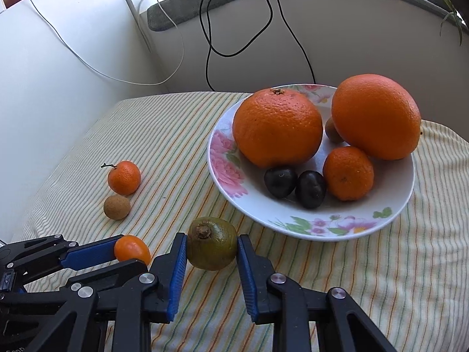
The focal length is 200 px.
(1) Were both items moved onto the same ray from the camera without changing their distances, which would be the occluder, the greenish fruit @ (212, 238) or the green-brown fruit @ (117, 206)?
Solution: The greenish fruit
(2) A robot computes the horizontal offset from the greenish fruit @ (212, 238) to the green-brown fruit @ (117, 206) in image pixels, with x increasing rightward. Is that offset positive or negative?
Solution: Negative
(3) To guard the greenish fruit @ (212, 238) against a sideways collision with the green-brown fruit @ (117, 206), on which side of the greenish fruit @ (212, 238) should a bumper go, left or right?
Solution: Left
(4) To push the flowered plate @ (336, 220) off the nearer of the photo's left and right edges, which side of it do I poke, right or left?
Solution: Left
